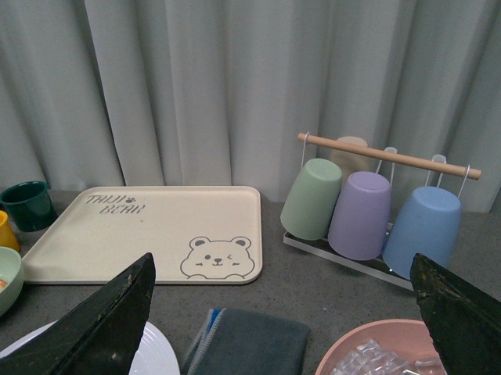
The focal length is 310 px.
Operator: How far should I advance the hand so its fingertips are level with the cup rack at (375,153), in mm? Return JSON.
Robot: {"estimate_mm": 374}
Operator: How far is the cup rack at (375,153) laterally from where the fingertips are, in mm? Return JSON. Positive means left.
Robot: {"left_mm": -185}
